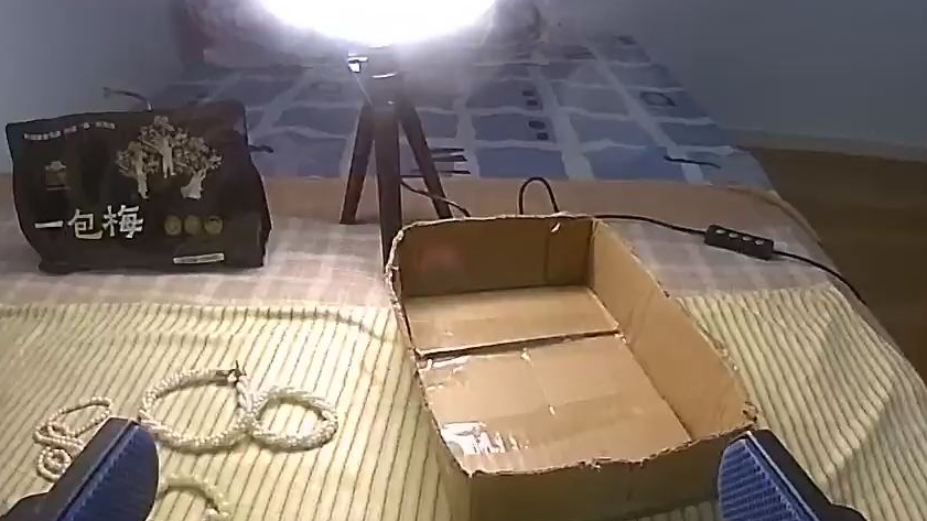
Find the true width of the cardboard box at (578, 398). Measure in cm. Roughly 18.4 centimeters
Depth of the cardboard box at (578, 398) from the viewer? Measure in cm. Roughly 43.0 centimeters
